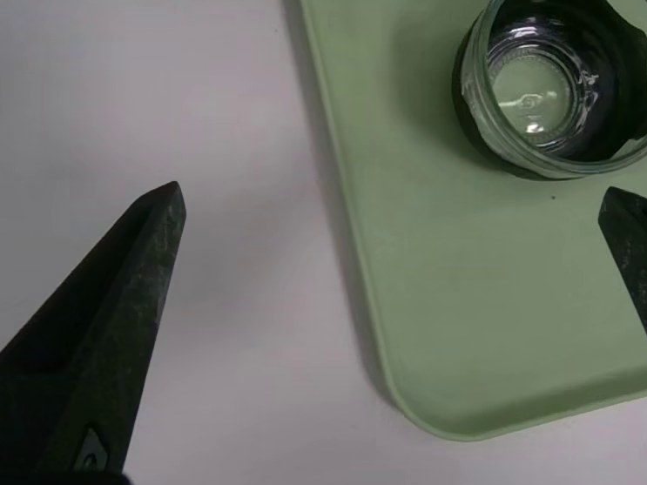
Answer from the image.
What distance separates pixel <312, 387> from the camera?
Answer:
0.231 metres
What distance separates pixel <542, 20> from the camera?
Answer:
0.214 metres
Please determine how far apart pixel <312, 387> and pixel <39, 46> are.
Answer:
0.176 metres
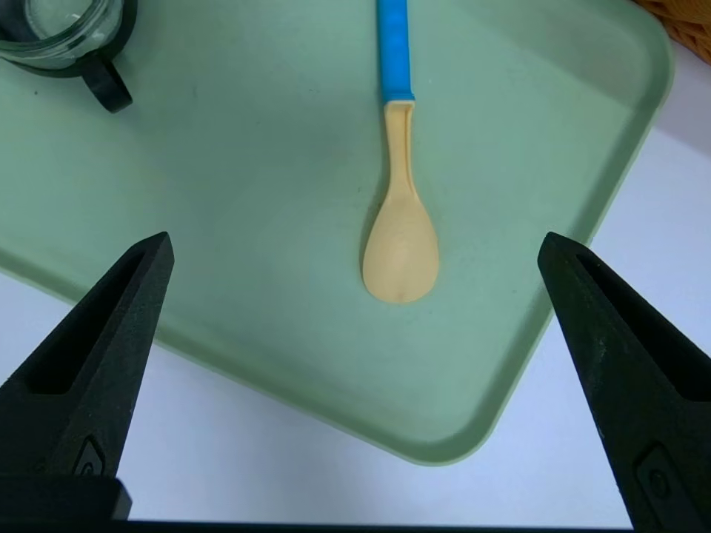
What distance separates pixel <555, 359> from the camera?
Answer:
0.282 metres
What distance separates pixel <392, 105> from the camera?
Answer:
0.244 metres
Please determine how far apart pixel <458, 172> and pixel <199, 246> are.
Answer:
0.143 metres
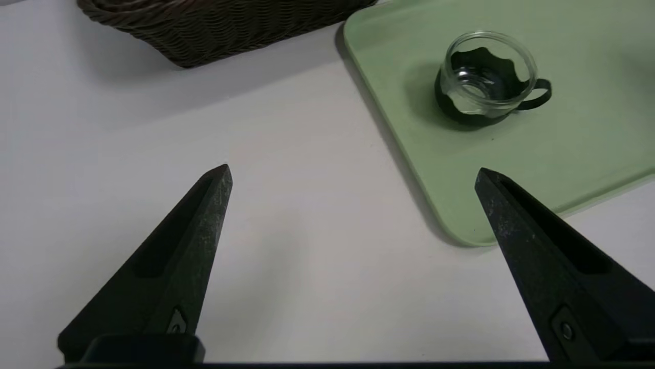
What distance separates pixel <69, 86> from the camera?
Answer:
0.328 metres
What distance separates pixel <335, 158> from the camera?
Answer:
0.298 metres
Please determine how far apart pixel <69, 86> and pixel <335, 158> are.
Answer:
0.278 metres
